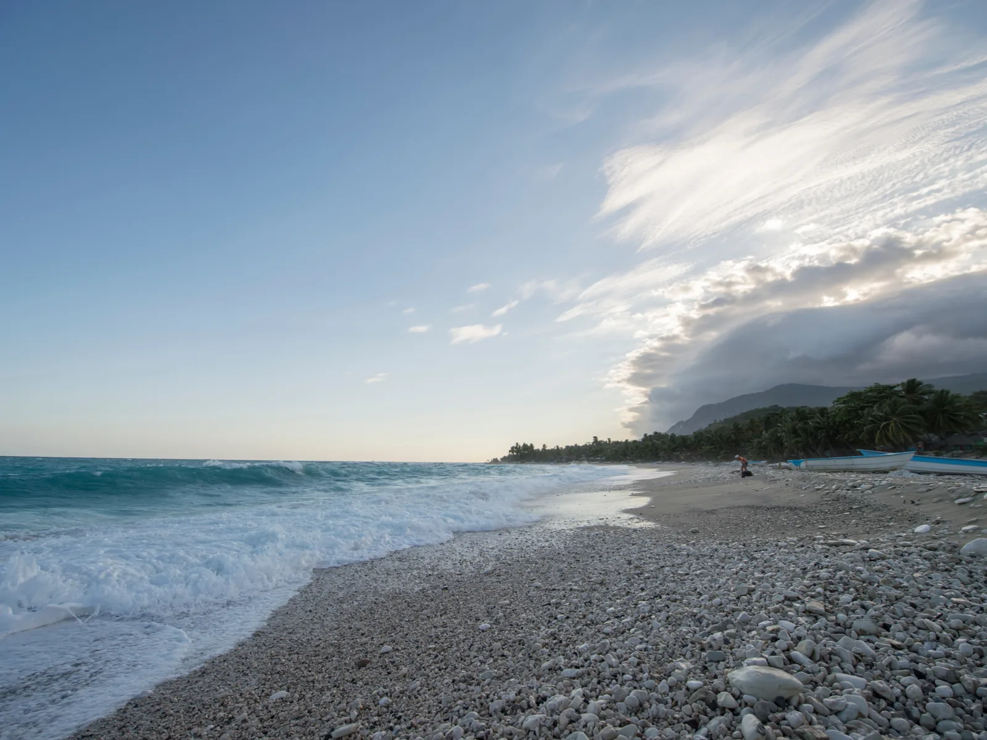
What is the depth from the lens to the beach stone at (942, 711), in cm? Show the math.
Opposite edges: (926, 711), (954, 711)
True size across the line of sight ≈ 17.5 cm
Size in pixels = 954 - 926 = 28 px
Focal length ≈ 450 px
Depth = focal length · true size / size in pixels = 450 · 17.5 / 28 = 281.2 cm
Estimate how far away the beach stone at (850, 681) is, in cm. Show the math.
Opposite edges: (835, 680), (867, 681)
True size across the line of sight ≈ 21.5 cm
Size in pixels = √((867 - 835)² + (681 - 680)²) = 32 px
Depth = focal length · true size / size in pixels = 450 · 21.5 / 32 = 302.3 cm
